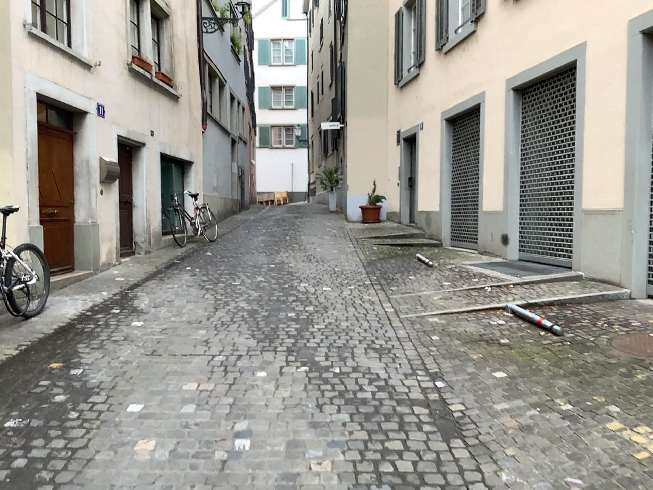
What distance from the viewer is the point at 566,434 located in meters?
2.81

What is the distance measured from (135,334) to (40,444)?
185 cm

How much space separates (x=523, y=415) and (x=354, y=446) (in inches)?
38.9

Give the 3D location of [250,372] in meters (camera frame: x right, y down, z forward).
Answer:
(-0.49, 0.87, 3.73)

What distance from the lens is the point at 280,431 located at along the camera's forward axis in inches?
115

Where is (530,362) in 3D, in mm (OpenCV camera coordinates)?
(1455, 814, 3791)

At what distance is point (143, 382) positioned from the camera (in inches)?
138

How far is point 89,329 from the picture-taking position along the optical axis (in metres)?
4.70

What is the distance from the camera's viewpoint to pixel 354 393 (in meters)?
3.42

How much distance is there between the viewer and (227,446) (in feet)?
9.01

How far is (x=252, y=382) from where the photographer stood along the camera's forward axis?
356 cm

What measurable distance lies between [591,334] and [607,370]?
0.74 m

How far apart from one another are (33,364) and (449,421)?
2.82 meters

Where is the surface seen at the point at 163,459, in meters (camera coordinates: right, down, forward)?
(-0.76, 1.02, 2.61)

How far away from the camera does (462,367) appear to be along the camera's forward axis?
381cm

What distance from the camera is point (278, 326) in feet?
15.8
